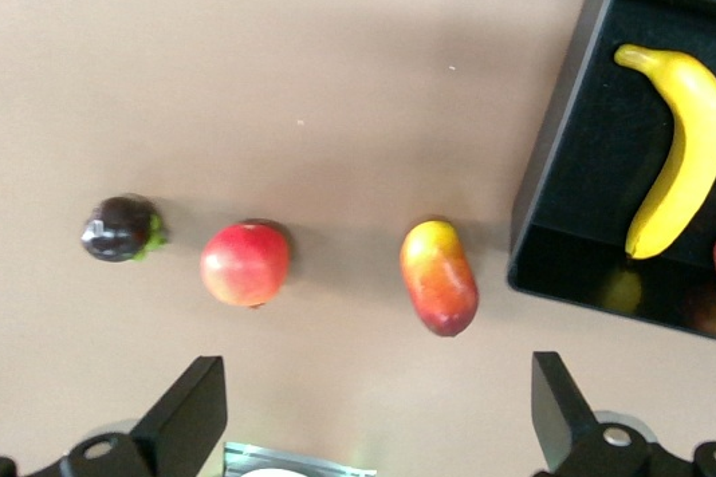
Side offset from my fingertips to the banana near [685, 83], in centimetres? 21.6 centimetres right
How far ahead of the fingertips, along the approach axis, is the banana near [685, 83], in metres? 0.239 metres
